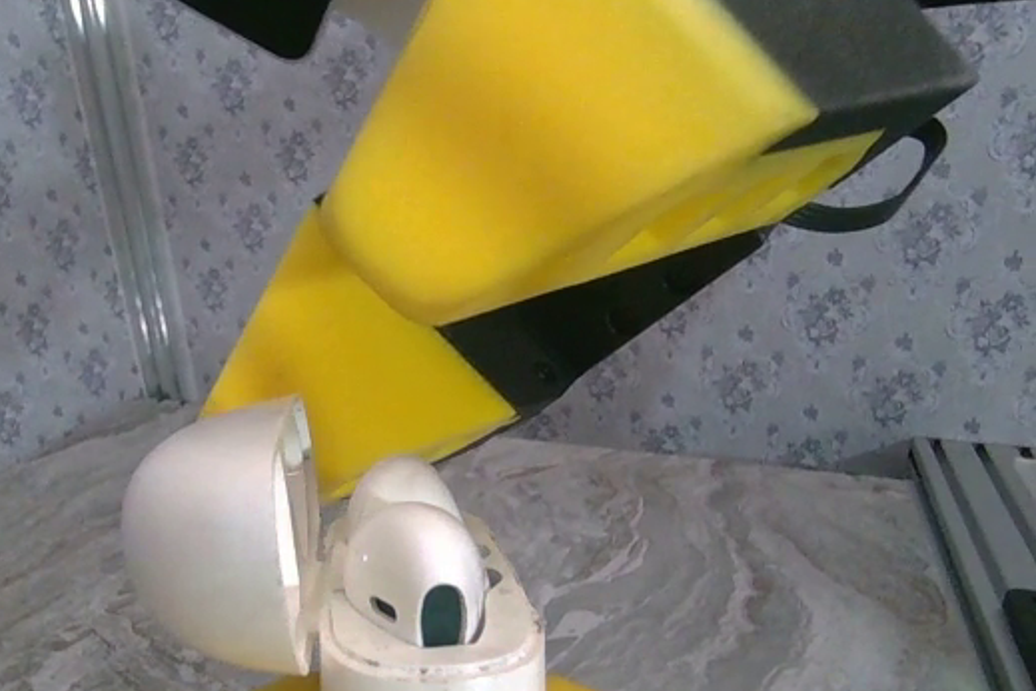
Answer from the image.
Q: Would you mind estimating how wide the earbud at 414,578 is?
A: 13 mm
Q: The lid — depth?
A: 66 mm
